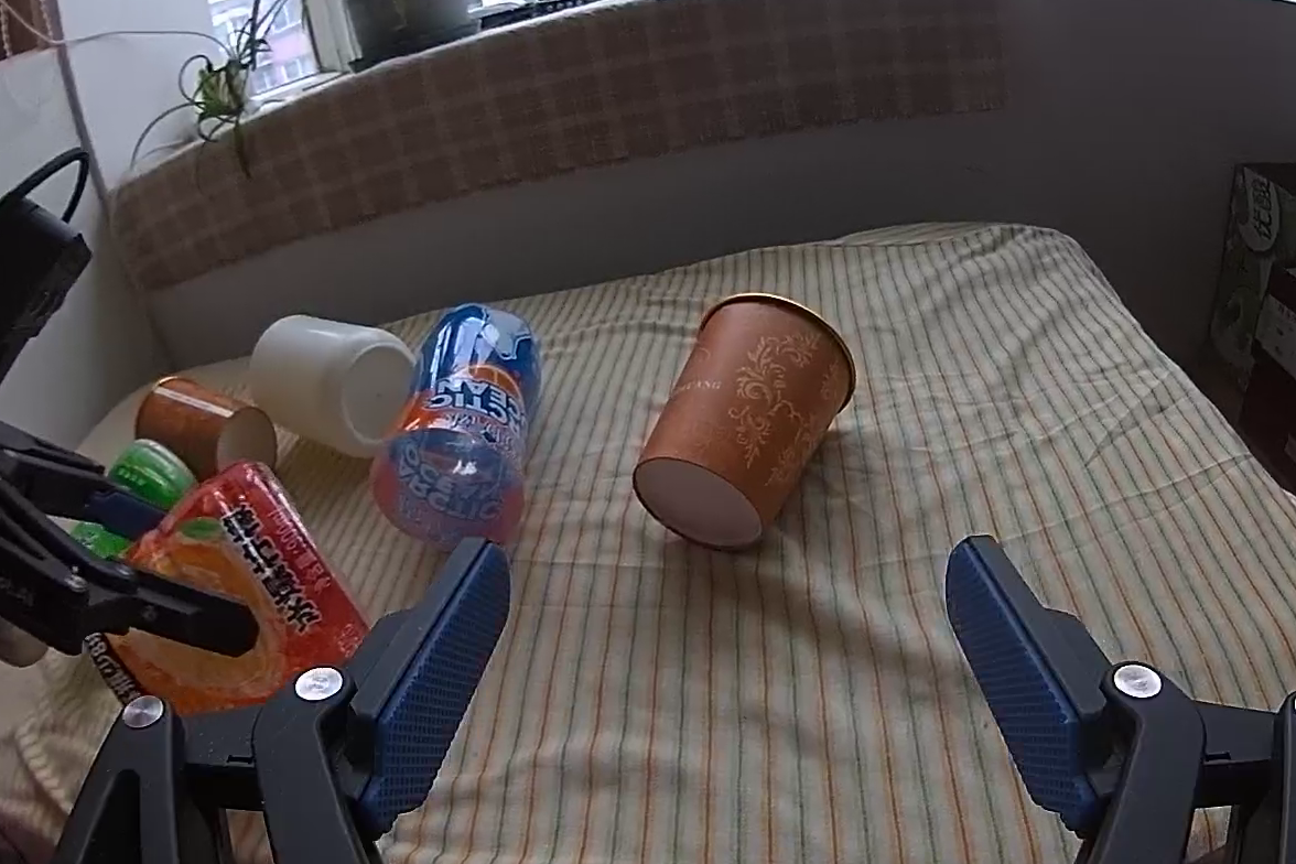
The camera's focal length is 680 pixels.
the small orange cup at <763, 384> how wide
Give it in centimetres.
5.6 cm

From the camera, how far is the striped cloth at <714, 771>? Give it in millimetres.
172 mm

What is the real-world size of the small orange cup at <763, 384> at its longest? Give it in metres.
0.100 m

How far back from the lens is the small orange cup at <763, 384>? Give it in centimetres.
24.2 cm

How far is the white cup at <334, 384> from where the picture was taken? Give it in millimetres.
295 mm

